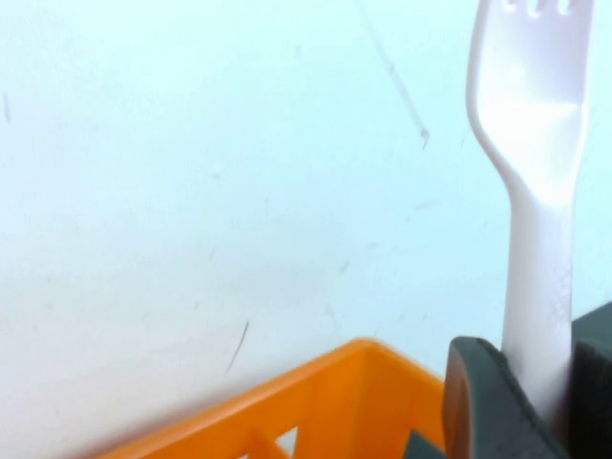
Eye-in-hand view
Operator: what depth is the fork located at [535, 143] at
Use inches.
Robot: 4.8in, roughly.
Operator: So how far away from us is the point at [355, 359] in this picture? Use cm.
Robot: 25.6cm or so.
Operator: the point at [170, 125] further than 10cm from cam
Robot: Yes
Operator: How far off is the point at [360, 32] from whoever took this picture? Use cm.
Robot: The camera is 26.8cm from the point at [360, 32].
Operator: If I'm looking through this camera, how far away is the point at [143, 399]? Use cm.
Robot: Around 26.2cm.
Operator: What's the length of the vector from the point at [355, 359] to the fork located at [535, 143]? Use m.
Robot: Approximately 0.154m.
